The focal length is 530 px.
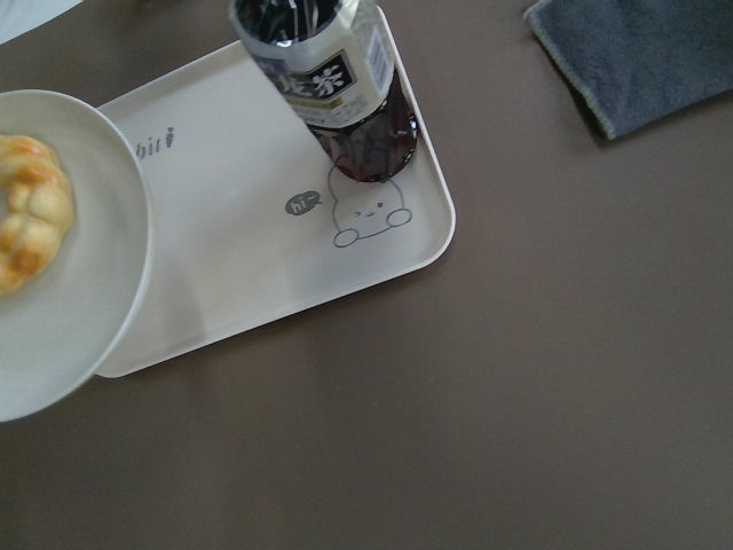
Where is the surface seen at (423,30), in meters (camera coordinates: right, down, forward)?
(0.042, -0.183, 0.398)

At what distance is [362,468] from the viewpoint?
36.6 cm

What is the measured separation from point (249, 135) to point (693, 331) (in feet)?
1.12

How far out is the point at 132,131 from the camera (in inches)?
17.52

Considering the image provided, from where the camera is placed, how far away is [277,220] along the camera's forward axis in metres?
0.41

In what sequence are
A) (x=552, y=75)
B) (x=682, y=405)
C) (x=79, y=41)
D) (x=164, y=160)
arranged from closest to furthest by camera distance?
1. (x=682, y=405)
2. (x=552, y=75)
3. (x=164, y=160)
4. (x=79, y=41)

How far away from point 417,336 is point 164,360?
0.20 metres

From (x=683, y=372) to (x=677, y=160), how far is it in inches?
5.38

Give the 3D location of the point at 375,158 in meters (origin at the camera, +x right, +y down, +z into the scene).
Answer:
(0.005, -0.075, 0.347)

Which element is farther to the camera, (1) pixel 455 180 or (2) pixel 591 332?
(1) pixel 455 180

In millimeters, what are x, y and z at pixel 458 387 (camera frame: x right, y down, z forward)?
(61, 78, 358)

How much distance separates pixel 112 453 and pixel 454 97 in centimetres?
37.5

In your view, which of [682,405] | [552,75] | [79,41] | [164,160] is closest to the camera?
[682,405]

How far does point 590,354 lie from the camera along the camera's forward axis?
1.124 ft

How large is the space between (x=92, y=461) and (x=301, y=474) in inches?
6.86

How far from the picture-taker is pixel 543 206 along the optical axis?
361mm

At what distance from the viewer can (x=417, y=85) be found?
393 millimetres

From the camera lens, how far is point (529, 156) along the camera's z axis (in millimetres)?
368

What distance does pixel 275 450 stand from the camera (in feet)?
1.25

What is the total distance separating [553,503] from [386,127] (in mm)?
257

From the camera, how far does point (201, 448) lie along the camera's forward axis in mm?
395

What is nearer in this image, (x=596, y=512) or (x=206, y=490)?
(x=596, y=512)

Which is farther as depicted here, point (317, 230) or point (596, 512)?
point (317, 230)
